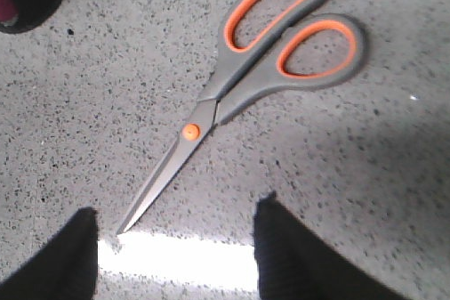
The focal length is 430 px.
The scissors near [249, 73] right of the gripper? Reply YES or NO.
YES

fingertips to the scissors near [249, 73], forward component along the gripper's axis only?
5.9 in

